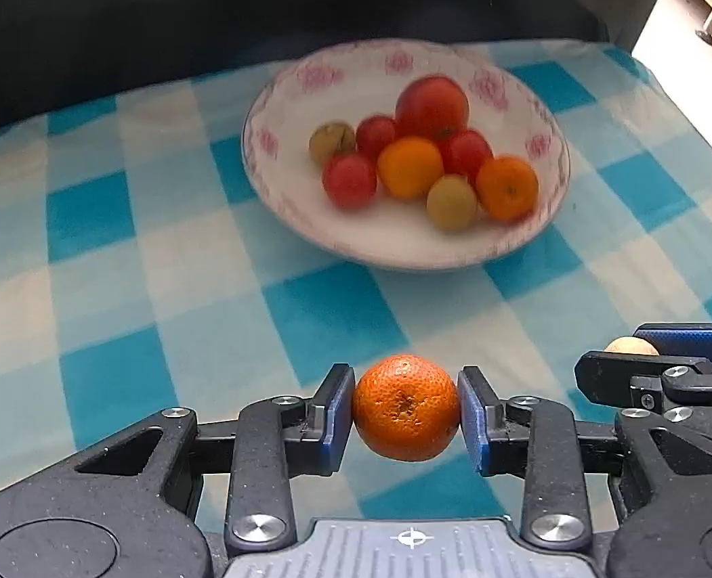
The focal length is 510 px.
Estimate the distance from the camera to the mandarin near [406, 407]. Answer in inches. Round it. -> That's 5 inches.
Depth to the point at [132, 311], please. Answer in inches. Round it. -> I'd say 9 inches.
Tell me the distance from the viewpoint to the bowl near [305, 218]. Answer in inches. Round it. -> 10 inches, roughly.
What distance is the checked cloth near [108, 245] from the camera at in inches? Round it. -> It's roughly 10 inches from the lens.
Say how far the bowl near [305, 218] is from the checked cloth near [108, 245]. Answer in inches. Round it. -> approx 4 inches
